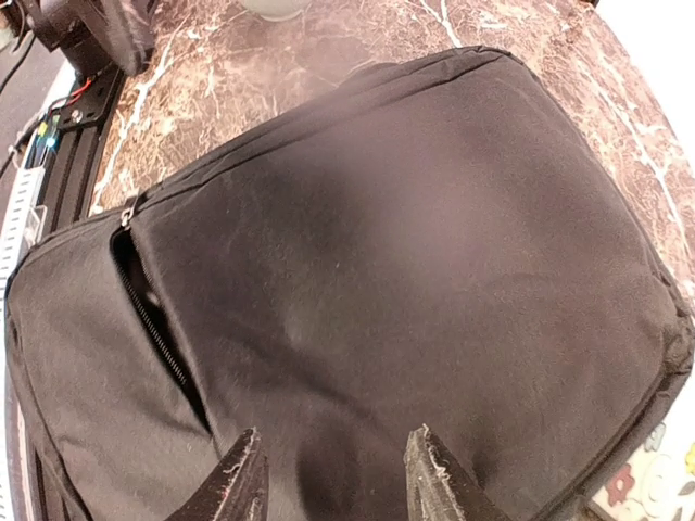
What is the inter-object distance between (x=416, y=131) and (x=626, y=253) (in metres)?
0.15

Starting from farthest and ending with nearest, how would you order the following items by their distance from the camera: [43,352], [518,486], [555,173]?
1. [555,173]
2. [43,352]
3. [518,486]

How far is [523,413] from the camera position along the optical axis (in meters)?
0.15

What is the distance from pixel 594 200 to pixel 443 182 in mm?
105

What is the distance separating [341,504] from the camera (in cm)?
13.7

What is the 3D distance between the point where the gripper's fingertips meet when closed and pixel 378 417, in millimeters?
65

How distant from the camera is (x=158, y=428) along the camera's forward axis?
0.15 m

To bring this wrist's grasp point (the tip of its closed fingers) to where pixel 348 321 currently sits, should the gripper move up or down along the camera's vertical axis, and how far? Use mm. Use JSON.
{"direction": "up", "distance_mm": 25}

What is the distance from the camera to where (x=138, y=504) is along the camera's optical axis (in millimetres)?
139

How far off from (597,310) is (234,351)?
0.620 feet

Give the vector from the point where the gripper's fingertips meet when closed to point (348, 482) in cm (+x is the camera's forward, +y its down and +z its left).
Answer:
(4.9, 4.4, -0.4)

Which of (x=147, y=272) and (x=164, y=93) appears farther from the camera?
(x=164, y=93)

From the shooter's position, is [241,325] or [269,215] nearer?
[241,325]

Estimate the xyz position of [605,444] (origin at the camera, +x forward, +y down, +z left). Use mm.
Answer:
(146, 98, -143)

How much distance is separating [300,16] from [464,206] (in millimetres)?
347

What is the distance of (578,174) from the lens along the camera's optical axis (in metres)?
0.20

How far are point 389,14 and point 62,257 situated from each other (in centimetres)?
42.7

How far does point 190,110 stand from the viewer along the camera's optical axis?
33.1 cm

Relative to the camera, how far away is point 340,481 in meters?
0.14

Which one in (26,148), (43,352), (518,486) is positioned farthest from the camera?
(26,148)

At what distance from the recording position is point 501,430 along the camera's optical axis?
14.6 centimetres

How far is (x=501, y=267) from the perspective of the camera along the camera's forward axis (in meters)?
0.17

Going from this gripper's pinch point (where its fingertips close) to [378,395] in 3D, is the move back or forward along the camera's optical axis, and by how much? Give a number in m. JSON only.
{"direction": "forward", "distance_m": 0.063}

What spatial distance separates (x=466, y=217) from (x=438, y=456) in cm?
13.3

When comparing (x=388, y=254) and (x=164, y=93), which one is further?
(x=164, y=93)

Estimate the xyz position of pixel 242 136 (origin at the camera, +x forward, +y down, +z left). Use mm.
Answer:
(212, -76, 58)

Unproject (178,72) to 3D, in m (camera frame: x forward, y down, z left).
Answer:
(0.351, -0.210, 0.176)
